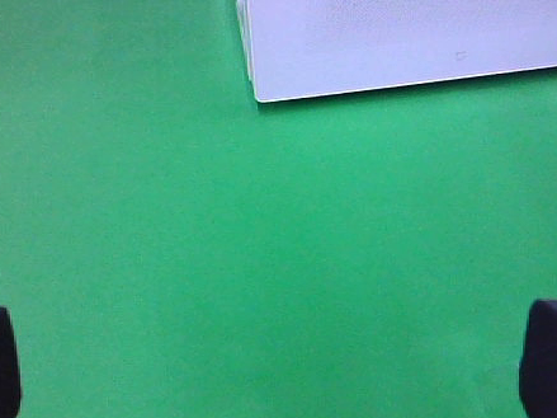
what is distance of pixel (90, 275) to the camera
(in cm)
43.4
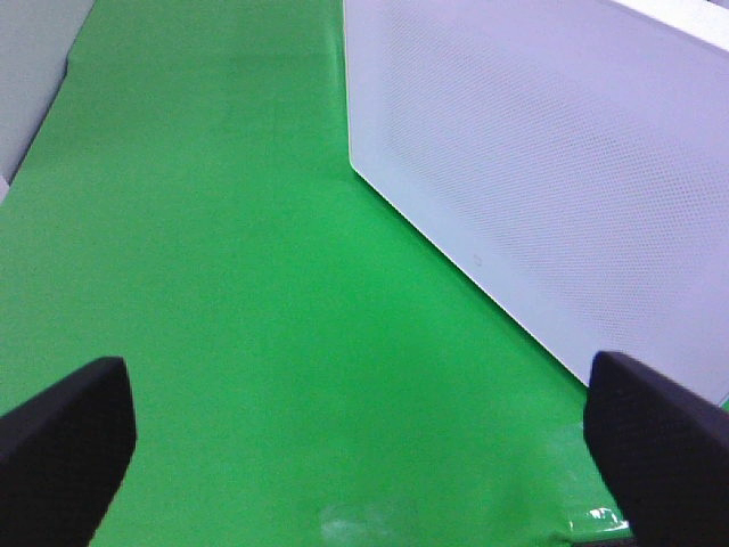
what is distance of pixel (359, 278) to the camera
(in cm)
45.7
